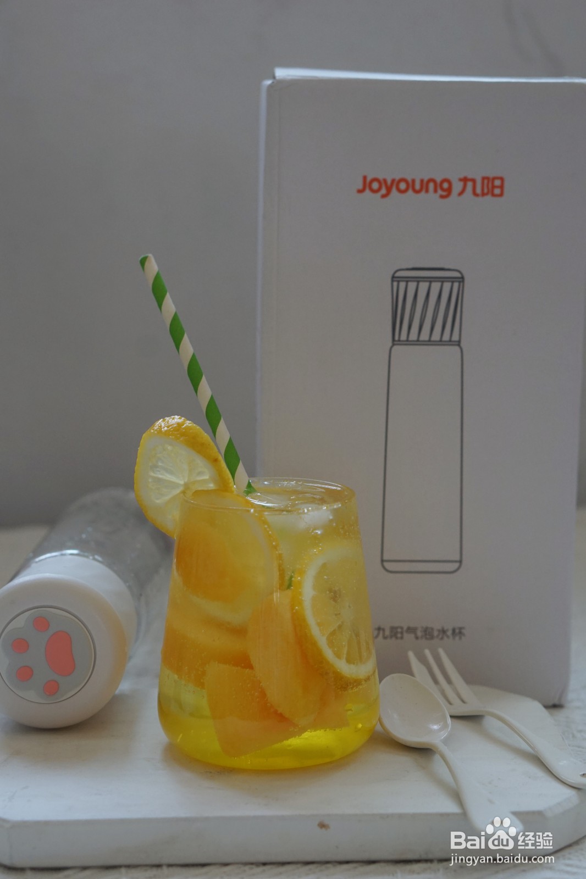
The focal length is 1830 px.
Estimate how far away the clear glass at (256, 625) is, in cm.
76.4
